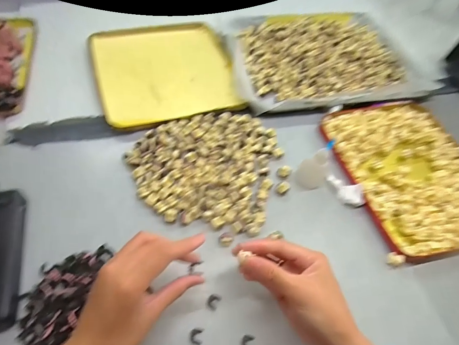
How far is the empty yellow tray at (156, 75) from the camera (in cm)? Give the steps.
Edge pixels: (96, 84), (228, 57)
Real span ≈ 23.9 cm
Span in the image = √((228 − 96)² + (84 − 57)²) = 135 px
Focal length ≈ 300 px
Distance from the camera = focal length × real span ÷ span in the image = 300 × 23.9 ÷ 135 = 53.1 cm
